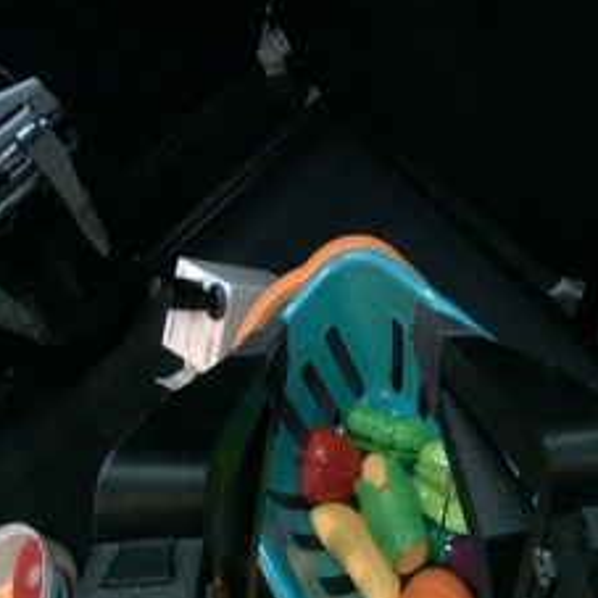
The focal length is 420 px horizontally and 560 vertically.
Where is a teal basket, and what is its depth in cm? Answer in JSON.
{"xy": [349, 330], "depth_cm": 37.2}
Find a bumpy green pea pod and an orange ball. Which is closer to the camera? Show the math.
Bumpy green pea pod: pixel (370, 428), depth ≈ 37.9 cm
Orange ball: pixel (433, 591), depth ≈ 28.8 cm
Comparison: 28.8 < 37.9
Closer to the camera: orange ball
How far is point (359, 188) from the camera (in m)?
0.56
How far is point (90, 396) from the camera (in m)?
0.52
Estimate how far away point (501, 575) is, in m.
0.10
